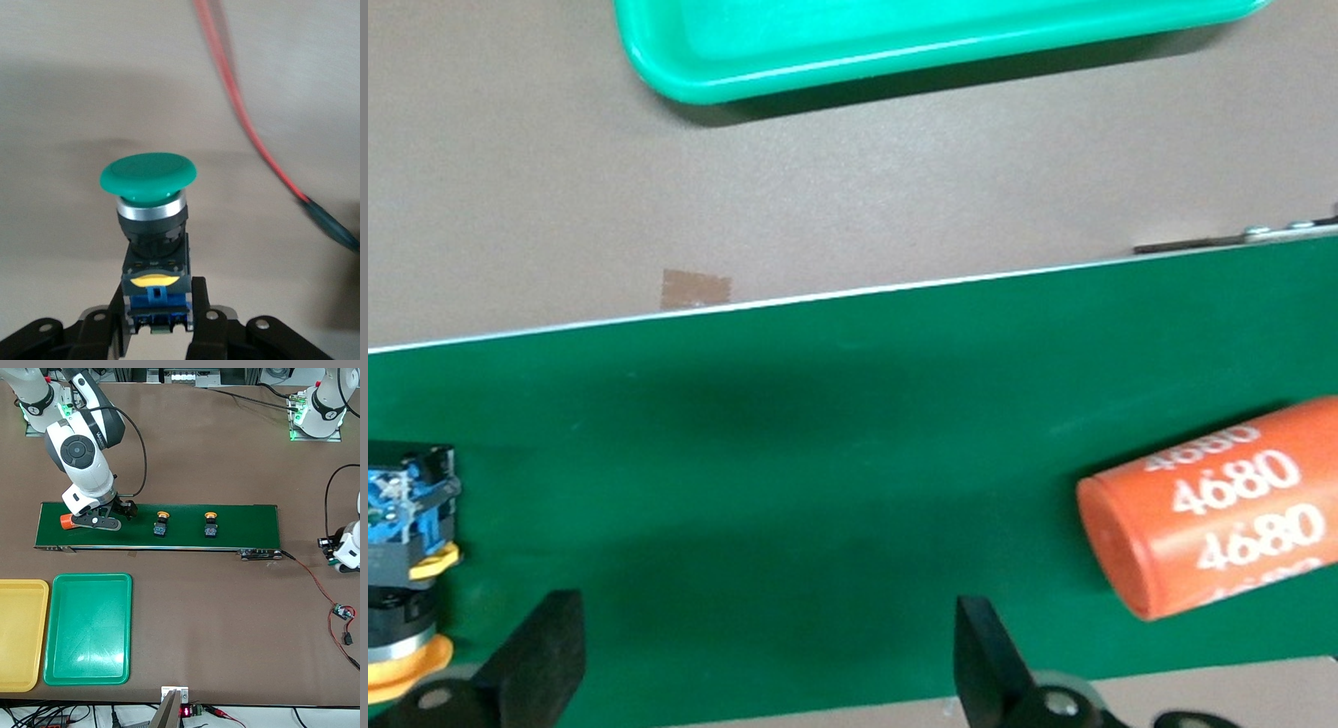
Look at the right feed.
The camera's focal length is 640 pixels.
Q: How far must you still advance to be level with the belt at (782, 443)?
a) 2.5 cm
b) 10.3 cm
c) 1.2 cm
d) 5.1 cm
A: d) 5.1 cm
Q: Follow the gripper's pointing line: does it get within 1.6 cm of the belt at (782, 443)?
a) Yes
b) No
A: b) No
